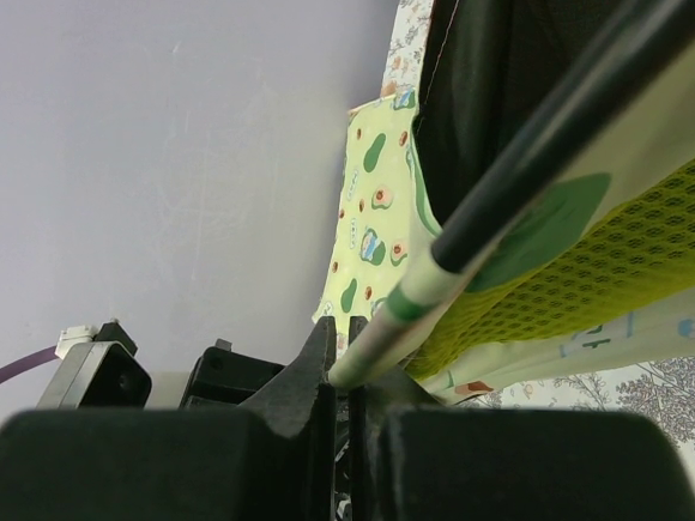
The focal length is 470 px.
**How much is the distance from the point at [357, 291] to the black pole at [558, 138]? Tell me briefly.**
0.591 m

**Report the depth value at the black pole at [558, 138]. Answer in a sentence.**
It's roughly 0.048 m from the lens.

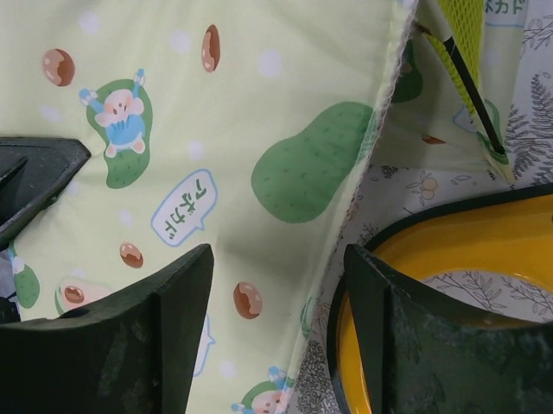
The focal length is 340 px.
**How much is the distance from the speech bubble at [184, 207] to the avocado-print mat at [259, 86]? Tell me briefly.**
0.068 m

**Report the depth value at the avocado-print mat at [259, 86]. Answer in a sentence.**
It's roughly 0.131 m from the lens.

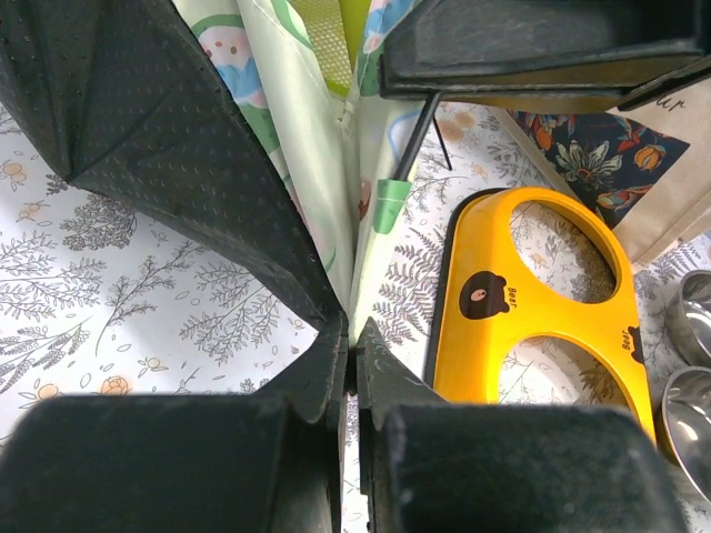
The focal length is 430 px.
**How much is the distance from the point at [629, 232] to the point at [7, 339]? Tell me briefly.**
0.589 m

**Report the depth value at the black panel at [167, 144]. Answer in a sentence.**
It's roughly 0.192 m from the lens.

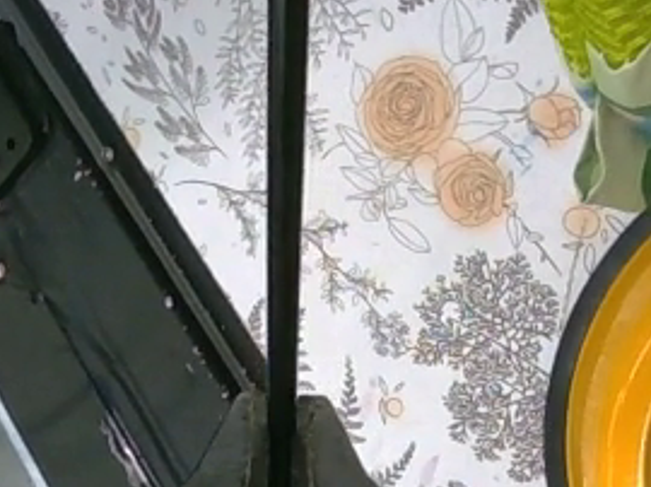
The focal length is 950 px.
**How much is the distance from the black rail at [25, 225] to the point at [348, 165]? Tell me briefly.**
0.181 m

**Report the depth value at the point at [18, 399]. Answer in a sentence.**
It's roughly 0.471 m from the lens.

